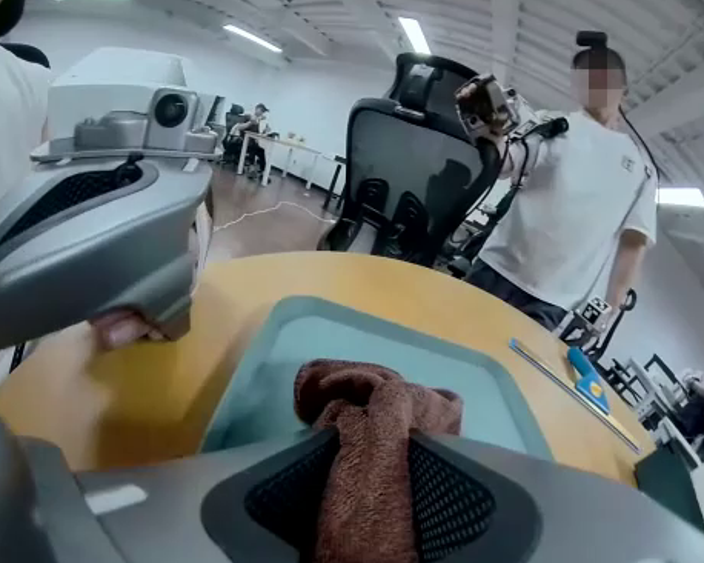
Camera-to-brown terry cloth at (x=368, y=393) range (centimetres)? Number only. 11.1
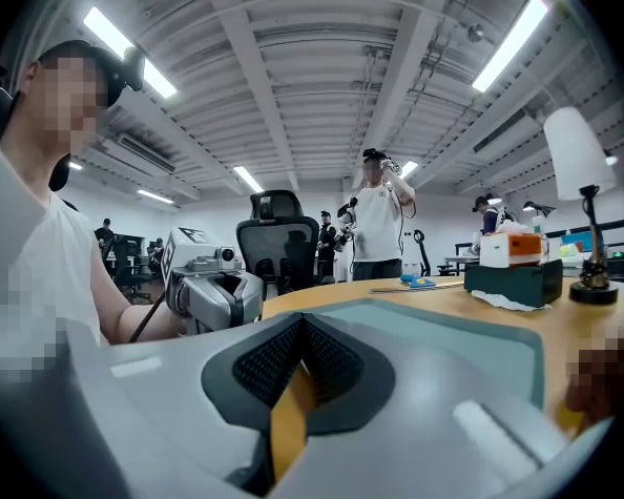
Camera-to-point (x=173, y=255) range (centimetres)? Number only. 16.1
